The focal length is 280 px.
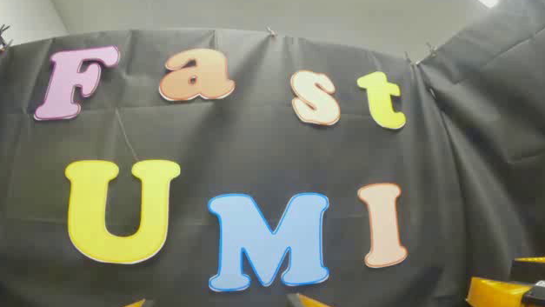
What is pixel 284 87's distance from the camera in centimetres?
106.1

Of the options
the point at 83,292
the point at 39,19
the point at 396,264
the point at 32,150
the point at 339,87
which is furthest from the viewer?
the point at 39,19

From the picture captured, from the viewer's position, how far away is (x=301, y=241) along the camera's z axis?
2.808ft

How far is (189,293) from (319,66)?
1.119 metres

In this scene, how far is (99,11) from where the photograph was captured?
2121 millimetres

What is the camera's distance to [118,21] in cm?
230.1

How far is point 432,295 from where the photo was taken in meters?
0.889

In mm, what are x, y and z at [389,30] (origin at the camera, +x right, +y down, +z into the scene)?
(1355, -1529, 2593)

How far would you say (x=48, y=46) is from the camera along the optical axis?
0.840 metres

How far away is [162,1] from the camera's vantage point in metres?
2.193

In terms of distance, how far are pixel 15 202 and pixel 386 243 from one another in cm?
132.4

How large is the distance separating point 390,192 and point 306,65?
0.682 metres

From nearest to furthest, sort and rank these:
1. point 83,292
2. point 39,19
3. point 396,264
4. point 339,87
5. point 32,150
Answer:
point 83,292
point 32,150
point 396,264
point 339,87
point 39,19

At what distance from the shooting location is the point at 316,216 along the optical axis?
0.904 metres

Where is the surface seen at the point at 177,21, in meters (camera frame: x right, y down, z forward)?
(-0.886, -1.582, 2.455)

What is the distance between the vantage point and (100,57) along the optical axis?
888mm

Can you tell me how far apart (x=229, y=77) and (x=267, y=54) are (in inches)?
9.20

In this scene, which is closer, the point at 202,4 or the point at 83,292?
the point at 83,292

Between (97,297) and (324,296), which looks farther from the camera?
(324,296)

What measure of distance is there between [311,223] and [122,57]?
0.997 metres

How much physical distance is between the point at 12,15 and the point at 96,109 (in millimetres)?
1820

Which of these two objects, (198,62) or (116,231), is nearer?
(116,231)

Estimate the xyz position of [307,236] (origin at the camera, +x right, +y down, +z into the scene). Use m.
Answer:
(0.122, 0.301, 0.869)
